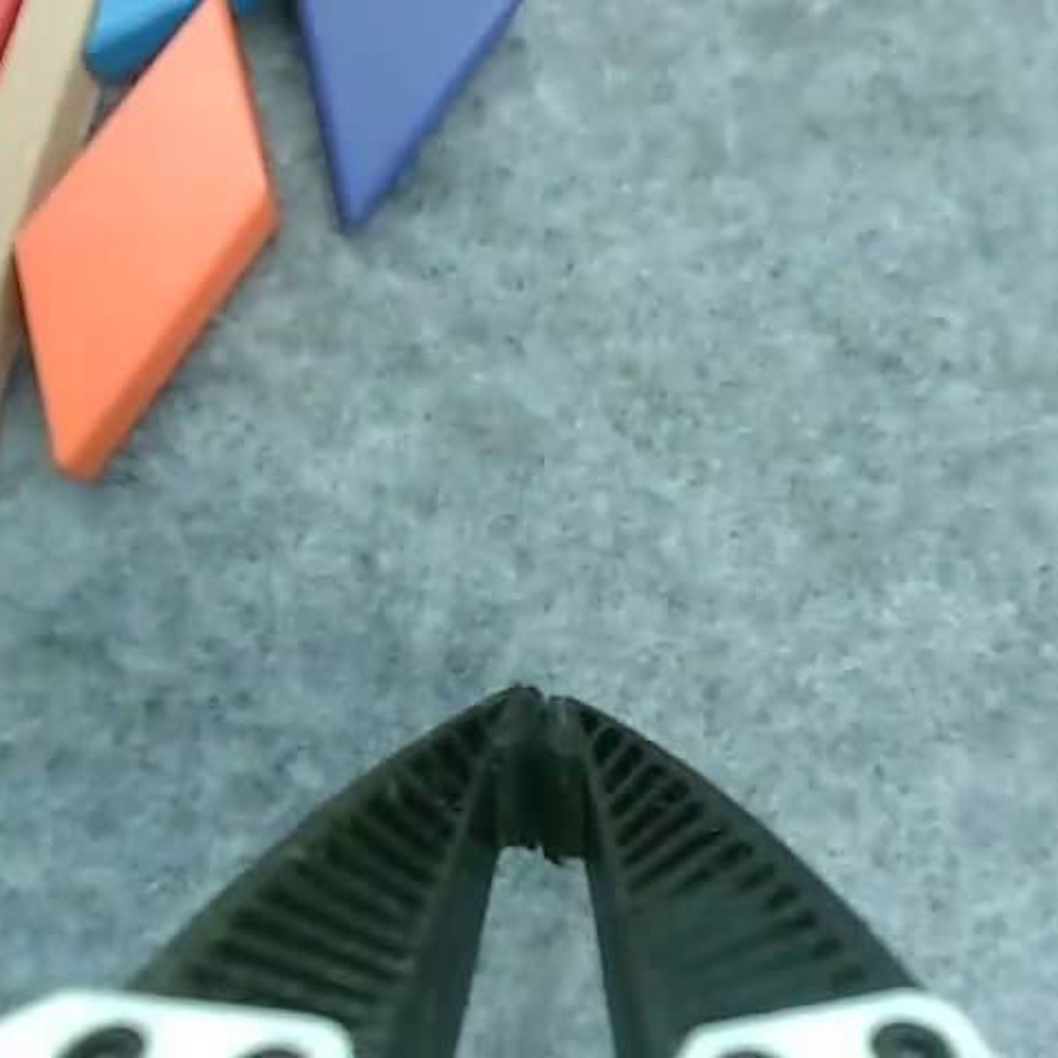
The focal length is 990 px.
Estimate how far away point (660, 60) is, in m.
0.158
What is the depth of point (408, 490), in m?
0.142
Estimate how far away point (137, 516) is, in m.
0.138
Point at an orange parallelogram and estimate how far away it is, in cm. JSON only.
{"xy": [137, 245], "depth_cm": 13.7}
